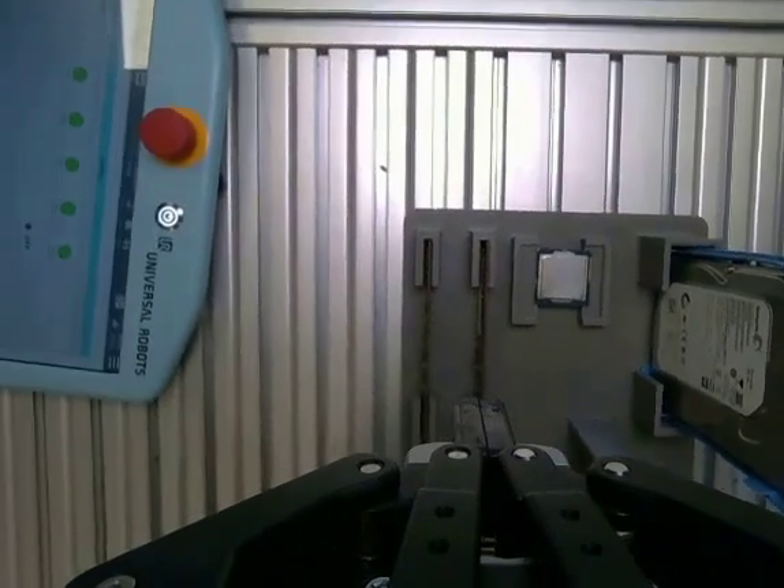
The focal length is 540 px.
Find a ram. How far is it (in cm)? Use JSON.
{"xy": [480, 334], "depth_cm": 36.5}
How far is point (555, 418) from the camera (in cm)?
37.4
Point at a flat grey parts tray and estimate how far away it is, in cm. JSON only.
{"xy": [545, 369], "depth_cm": 37.1}
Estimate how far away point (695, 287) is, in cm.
31.2
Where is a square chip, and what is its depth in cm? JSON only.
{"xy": [563, 277], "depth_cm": 35.5}
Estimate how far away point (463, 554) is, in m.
0.07
